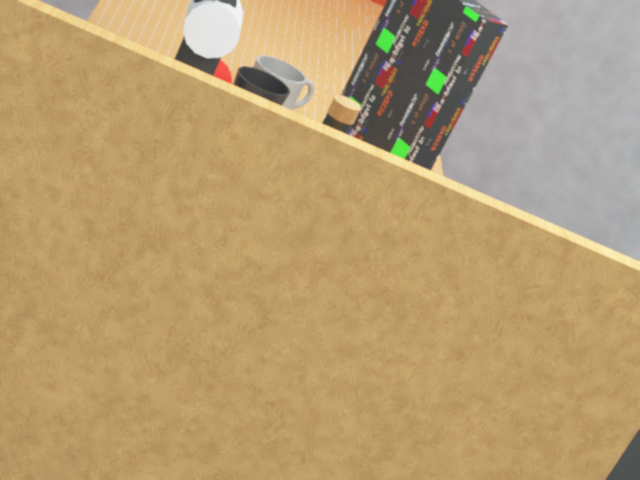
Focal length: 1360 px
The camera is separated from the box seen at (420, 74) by 6.9ft.
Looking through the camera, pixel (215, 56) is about 6.1ft away.
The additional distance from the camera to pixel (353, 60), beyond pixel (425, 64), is 1.7ft.
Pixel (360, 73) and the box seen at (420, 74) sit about 0.4ft from each other.
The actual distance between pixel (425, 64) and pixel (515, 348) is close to 3.2ft.
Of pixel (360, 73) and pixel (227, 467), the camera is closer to pixel (227, 467).
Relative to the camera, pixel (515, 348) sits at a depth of 3.9ft.
